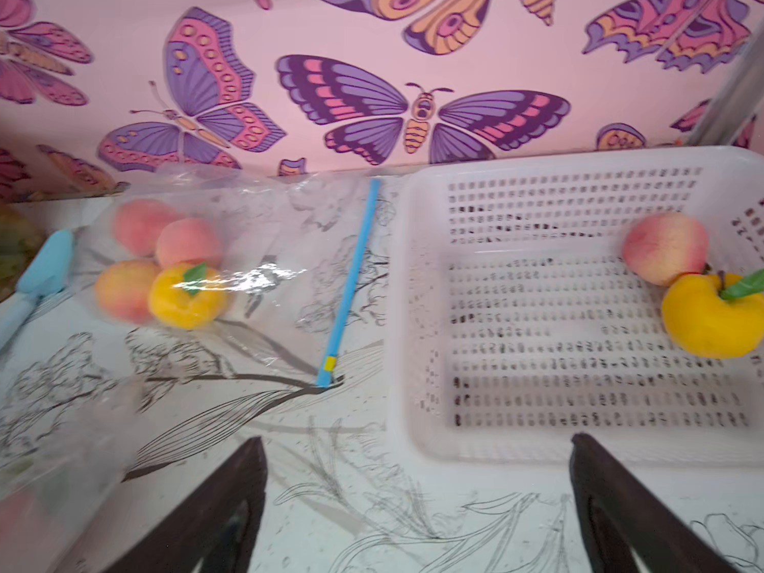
Which way does the white basket at [532, 352] travel if it's shoved outward, away from the photo's middle, right or left?
[A] left
[B] right
=> B
Would tapping the white basket at [532, 352] from the left move it closer to the middle of the image?
[A] yes
[B] no
=> B
